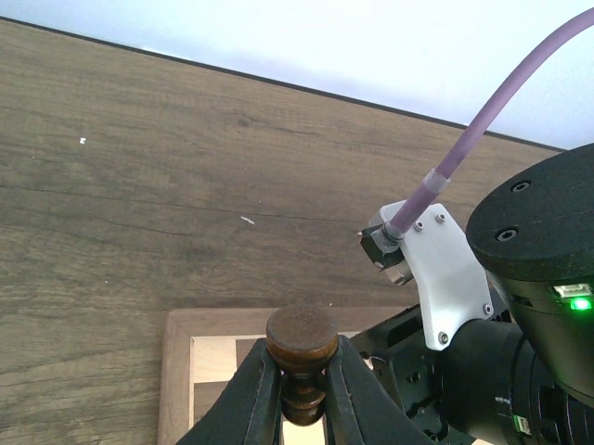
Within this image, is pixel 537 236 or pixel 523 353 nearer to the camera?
pixel 537 236

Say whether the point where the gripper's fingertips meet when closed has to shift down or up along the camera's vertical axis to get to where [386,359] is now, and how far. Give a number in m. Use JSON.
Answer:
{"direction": "down", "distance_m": 0.027}

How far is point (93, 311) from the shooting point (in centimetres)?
28.0

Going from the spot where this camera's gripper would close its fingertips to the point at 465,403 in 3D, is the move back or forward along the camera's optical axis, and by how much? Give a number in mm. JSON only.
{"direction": "forward", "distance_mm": 67}

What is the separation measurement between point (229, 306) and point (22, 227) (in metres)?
0.18

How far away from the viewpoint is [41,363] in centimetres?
25.1

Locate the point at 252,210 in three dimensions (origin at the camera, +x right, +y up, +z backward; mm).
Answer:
(-50, 15, -383)

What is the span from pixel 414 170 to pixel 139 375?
1.370 feet

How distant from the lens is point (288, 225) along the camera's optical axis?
1.270 ft

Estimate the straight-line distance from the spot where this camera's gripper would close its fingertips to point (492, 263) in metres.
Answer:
0.06

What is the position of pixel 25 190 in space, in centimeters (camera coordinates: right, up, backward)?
(-24.0, 3.1, -31.4)

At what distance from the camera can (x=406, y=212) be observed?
0.17 meters

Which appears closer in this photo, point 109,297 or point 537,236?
point 537,236

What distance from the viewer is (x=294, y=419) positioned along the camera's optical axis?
0.09 meters

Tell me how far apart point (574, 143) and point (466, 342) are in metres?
0.78

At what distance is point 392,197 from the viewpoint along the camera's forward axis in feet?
1.53

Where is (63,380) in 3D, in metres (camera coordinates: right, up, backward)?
(-0.165, -0.108, -0.250)

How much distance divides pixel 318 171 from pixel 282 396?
1.243ft

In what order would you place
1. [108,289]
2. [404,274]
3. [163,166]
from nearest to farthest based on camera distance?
[404,274], [108,289], [163,166]

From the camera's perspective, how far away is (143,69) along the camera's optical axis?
44.3 centimetres

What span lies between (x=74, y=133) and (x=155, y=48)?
7.85 inches

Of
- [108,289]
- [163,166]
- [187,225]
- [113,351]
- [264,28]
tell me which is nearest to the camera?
[113,351]

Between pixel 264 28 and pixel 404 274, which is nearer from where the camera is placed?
pixel 404 274

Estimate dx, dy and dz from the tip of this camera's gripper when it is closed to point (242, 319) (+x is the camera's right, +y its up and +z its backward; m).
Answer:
(-0.047, -0.040, -0.195)

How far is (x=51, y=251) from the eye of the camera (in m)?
0.29

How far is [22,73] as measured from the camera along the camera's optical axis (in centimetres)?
38.1

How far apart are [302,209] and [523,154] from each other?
476 millimetres
